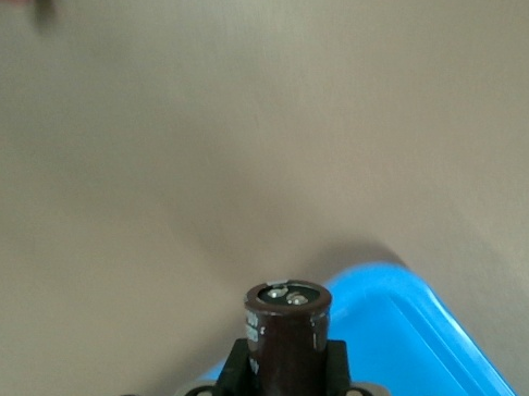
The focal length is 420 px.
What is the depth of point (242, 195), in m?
0.26
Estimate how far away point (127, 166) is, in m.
0.27
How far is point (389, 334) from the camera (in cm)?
25.8
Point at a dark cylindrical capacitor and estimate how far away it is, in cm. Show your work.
Location: (286, 310)
Edges: (256, 378), (324, 378)
Size in the image = 324 − 256 = 68 px
Physical size ≈ 2.2 cm
Depth = focal length × physical size / size in the image = 420 × 2.2 / 68 = 13.6 cm
